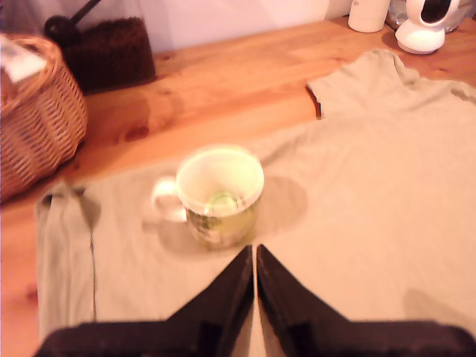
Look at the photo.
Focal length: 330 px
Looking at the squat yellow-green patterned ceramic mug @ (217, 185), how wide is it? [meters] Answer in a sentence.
Width-wise, the squat yellow-green patterned ceramic mug @ (217, 185) comes in at 0.087 meters.
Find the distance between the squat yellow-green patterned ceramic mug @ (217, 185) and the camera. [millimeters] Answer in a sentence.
The estimated depth of the squat yellow-green patterned ceramic mug @ (217, 185) from the camera is 359 millimeters.
